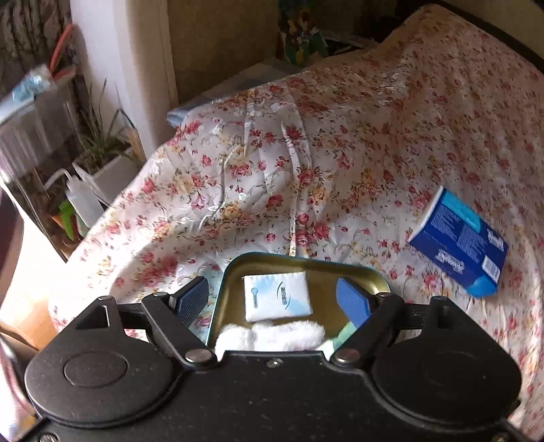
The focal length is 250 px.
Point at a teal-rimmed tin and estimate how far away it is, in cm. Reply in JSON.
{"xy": [306, 260], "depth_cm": 30.1}
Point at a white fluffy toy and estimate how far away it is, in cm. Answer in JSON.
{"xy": [272, 335], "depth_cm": 22.9}
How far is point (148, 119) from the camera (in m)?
0.371
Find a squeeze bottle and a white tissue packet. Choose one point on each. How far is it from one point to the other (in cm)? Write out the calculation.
Squeeze bottle: pixel (82, 201), depth ≈ 43.4 cm
White tissue packet: pixel (277, 298), depth ≈ 27.2 cm
Offset across the image ≈ 44.1 cm
Depth offset = 43.4 - 27.2 = 16.2 cm
Straight-line distance = sqrt(offset across the image^2 + depth offset^2) = sqrt(44.1^2 + 16.2^2) = 47.0 cm
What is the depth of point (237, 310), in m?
0.279
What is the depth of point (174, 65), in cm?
34.5
